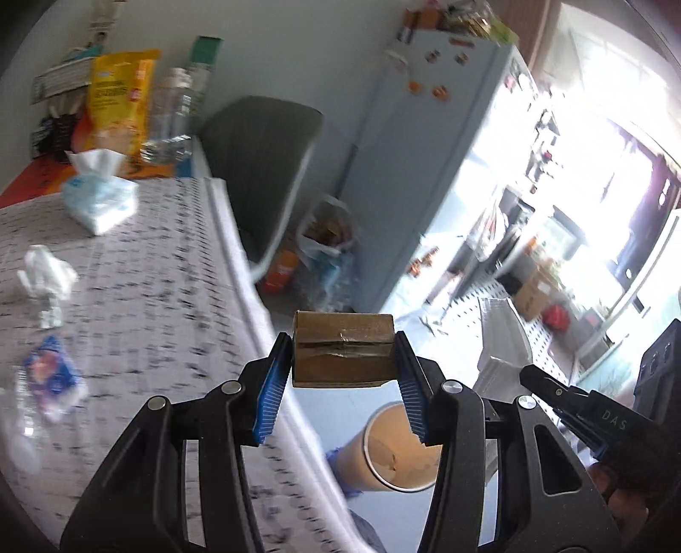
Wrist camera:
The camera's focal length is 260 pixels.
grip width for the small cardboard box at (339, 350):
4 cm
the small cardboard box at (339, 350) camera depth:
11 cm
